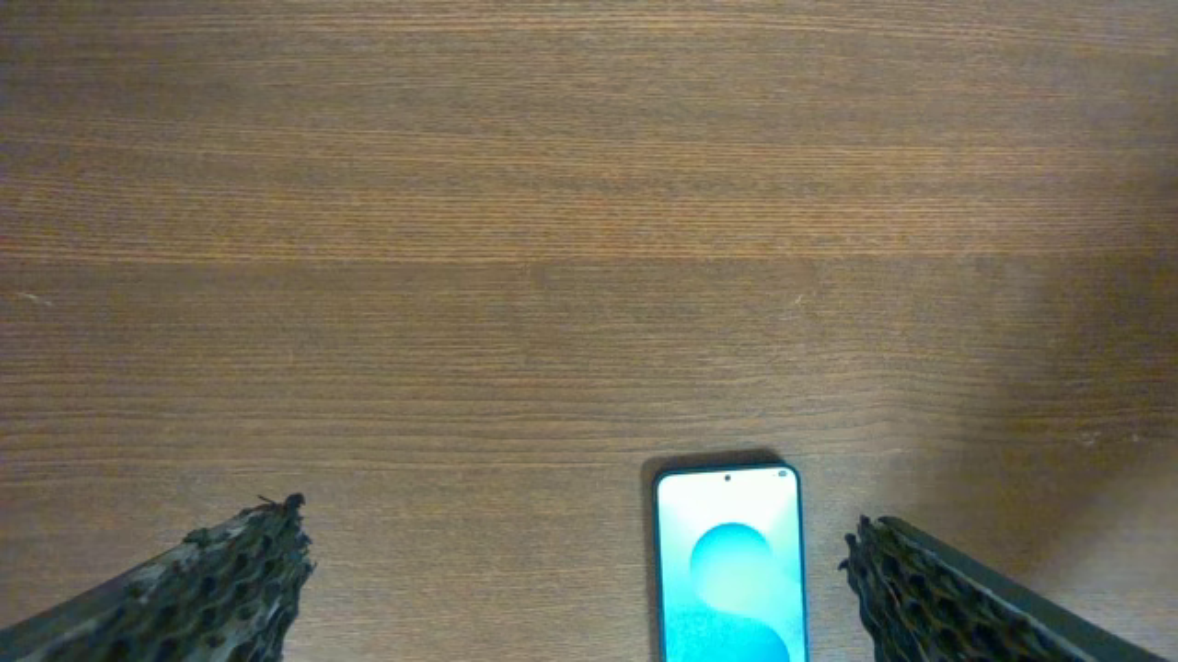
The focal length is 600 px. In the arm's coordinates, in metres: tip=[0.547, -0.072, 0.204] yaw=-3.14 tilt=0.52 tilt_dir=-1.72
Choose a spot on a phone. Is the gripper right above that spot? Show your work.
Phone: pixel (729, 561)
Going straight down, the gripper lands at: (552, 421)
Offset right in the image ≈ 0.090 m
Offset up in the image ≈ -0.069 m
Image right, in the arm's axes = (cos(yaw), sin(yaw)) = (cos(-3.14), sin(-3.14)) = (-1.000, -0.002)
Image up, in the arm's axes = (-sin(yaw), cos(yaw)) = (0.002, -1.000)
Move = offset right · image right + offset up · image up = 0.090 · (-1.000, -0.002) + (-0.069) · (0.002, -1.000) = (-0.090, 0.069) m
Goal = tip + move = (0.547, -0.072) + (-0.090, 0.069) = (0.457, -0.003) m
Distance to move = √((-0.090)² + 0.069²) = 0.113 m
Lined up (within 0.02 m)? 0.113 ≥ 0.02, so no
